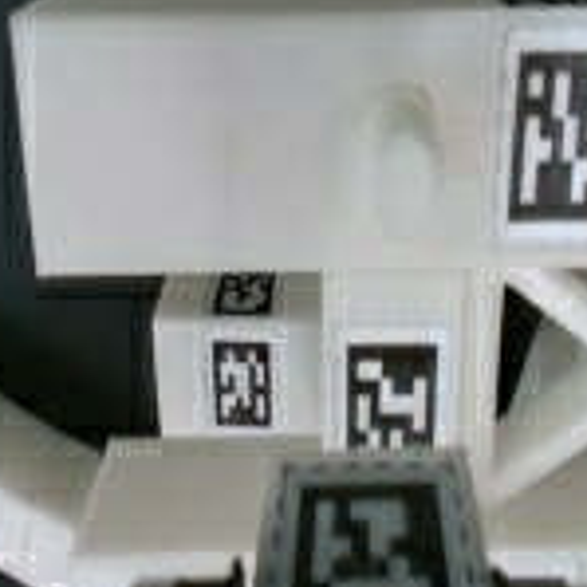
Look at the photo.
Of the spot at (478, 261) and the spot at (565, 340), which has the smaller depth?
the spot at (478, 261)
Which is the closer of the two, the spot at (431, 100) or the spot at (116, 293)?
the spot at (431, 100)
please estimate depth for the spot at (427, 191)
0.106 meters
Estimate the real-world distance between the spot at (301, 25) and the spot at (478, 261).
0.044 meters
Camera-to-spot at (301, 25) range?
0.114 meters
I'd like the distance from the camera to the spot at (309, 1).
0.118 meters
